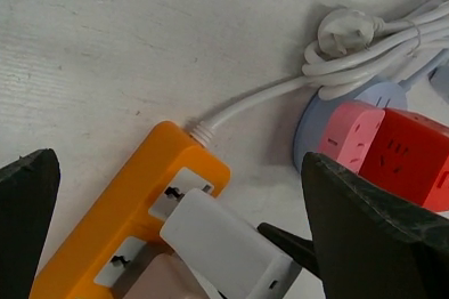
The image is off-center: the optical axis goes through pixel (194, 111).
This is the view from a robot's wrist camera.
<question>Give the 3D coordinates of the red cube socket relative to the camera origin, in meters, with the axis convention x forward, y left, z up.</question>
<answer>(0.318, -0.161, -0.034)</answer>
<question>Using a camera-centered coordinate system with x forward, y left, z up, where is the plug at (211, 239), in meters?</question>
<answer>(0.213, -0.008, -0.060)</answer>
